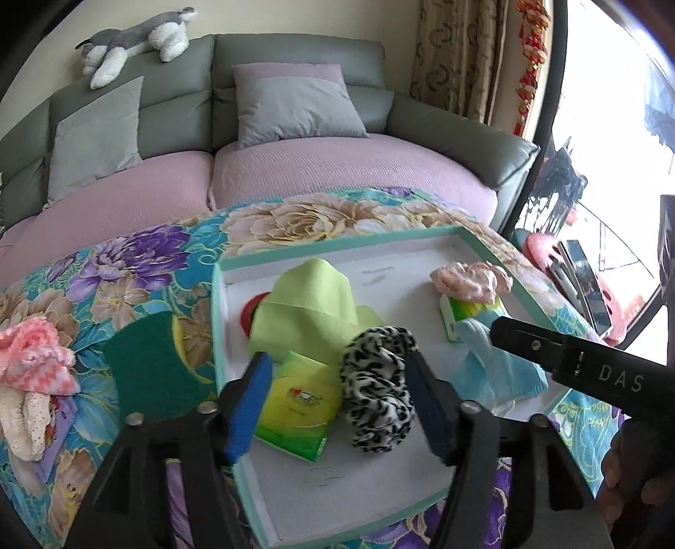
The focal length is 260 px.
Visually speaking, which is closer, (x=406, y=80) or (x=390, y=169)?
(x=390, y=169)

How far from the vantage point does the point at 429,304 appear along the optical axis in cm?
23.6

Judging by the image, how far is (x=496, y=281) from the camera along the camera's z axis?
0.653 ft

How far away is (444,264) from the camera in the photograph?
280 mm

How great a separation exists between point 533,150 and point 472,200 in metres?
0.372

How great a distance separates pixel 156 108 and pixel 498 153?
1.158m

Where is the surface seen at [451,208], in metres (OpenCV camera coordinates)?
(0.200, -0.143, 0.403)

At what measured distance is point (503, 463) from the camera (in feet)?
0.437

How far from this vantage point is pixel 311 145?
0.595 m

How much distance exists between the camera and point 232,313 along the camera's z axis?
0.700 feet

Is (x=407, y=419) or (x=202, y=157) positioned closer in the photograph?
(x=407, y=419)

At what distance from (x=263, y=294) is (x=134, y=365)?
0.399 ft

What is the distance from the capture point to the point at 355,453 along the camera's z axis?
0.144 metres

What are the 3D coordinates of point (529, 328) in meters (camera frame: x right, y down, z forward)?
(0.108, 0.021, 0.115)

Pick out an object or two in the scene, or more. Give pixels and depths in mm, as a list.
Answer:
- lime cloth (308, 313): 184 mm
- light blue face mask (498, 372): 143 mm
- leopard-print scrunchie (378, 389): 123 mm
- sofa (295, 169): 480 mm
- pink scrunchie (473, 281): 188 mm

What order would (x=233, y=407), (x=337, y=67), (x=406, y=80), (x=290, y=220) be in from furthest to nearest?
(x=406, y=80), (x=337, y=67), (x=290, y=220), (x=233, y=407)

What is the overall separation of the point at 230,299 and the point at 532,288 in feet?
1.101

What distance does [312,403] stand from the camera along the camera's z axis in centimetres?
14.4
